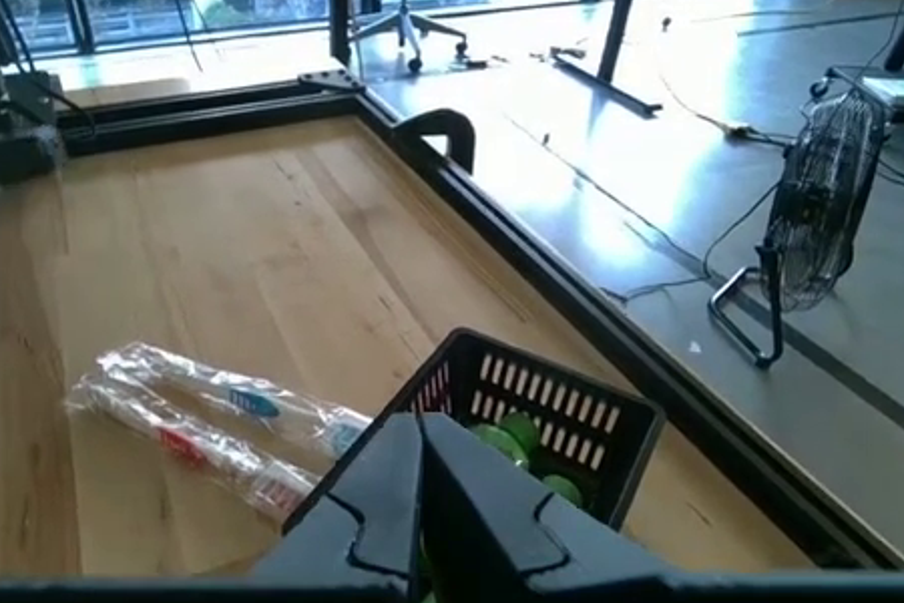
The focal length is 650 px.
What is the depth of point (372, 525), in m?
0.067
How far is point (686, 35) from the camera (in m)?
3.738
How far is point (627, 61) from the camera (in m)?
3.392
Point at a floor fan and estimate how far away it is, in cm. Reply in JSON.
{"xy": [830, 155], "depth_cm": 155.1}
